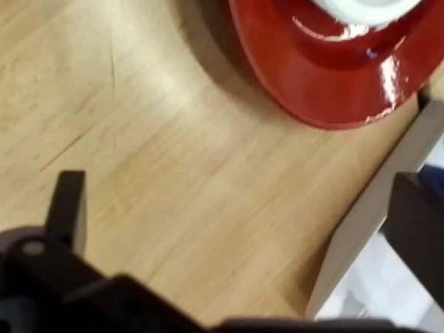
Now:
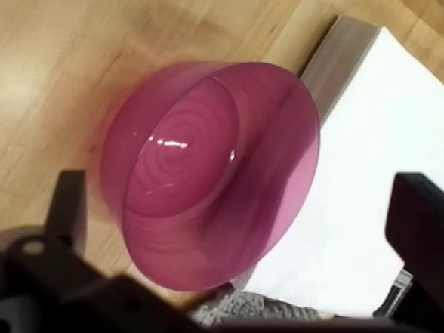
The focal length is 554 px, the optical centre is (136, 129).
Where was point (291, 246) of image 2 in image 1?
out of view
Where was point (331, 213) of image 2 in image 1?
out of view
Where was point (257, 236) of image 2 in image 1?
out of view
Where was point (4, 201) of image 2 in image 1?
out of view
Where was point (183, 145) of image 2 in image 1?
out of view
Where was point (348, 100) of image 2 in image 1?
out of view
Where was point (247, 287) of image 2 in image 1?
out of view
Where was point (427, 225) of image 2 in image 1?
on the gripper
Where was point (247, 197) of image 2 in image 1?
out of view
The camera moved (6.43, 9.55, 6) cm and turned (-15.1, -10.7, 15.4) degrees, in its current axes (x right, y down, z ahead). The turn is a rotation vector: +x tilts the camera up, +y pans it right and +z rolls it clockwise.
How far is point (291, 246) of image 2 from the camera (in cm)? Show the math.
In image 1: out of view, so can't triangulate
Estimated depth ≈ 34.0 cm
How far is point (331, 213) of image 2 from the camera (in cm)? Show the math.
In image 1: out of view, so can't triangulate
Estimated depth ≈ 34.7 cm
